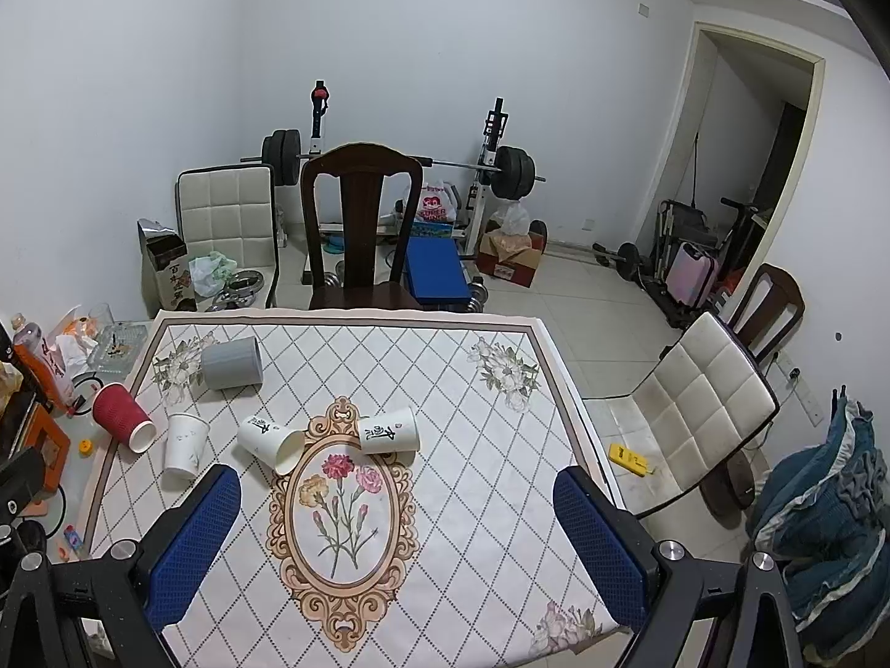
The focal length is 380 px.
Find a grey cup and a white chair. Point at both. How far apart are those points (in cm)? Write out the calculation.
Grey cup: pixel (233, 362), depth ≈ 59.7 cm
White chair: pixel (701, 398), depth ≈ 84.7 cm
Offset in the image plane ≈ 117.5 cm
Depth offset = 84.7 - 59.7 = 25.0 cm
Distance = sqrt(offset in the image plane^2 + depth offset^2) = sqrt(117.5^2 + 25.0^2) = 120.1 cm
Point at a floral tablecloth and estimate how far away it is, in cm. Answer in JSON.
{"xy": [461, 558], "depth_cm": 47.9}
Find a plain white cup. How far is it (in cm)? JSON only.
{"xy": [185, 442], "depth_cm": 49.5}
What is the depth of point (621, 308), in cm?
231.1
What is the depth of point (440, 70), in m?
1.730
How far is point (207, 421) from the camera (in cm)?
58.9
